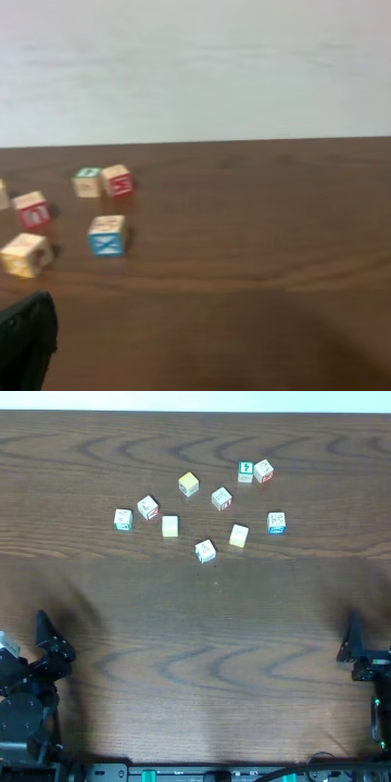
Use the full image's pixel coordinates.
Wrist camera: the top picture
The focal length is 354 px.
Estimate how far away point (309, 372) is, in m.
0.255
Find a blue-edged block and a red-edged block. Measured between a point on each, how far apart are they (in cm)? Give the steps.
Blue-edged block: at (107, 239), depth ≈ 35.7 cm
Red-edged block: at (32, 210), depth ≈ 40.3 cm
Difference across the image ≈ 10.6 cm
Depth difference = 40.3 − 35.7 = 4.6 cm
Distance = √(difference across the image² + depth difference²) = √(10.6² + 4.6²) = 11.6 cm
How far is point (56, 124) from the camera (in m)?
0.585
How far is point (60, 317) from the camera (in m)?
0.301
